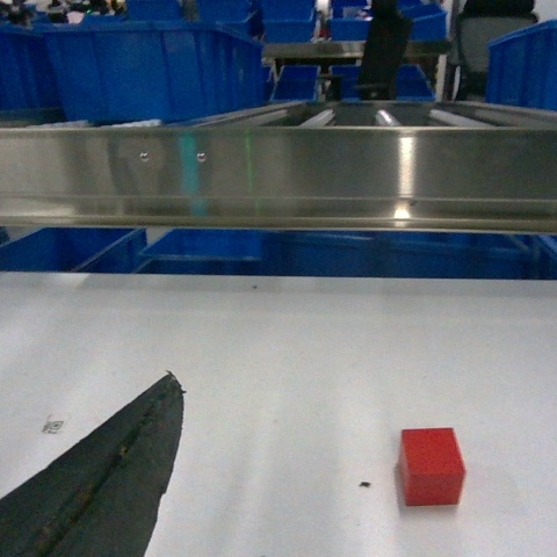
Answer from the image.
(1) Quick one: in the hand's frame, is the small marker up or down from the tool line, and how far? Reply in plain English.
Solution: Nudge it 20.6 cm down.
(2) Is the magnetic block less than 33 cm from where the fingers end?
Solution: Yep
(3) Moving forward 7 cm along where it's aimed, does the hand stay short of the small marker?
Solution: Yep
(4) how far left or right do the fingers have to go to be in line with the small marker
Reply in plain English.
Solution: My estimate is 23.4 cm to the left.
